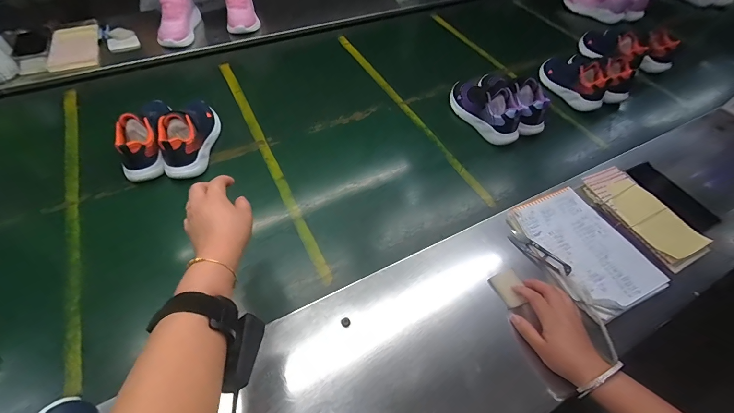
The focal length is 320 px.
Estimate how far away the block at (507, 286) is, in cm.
49.1
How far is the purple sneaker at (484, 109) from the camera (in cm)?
74.9
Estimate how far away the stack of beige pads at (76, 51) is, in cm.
81.2
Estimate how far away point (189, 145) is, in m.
0.606
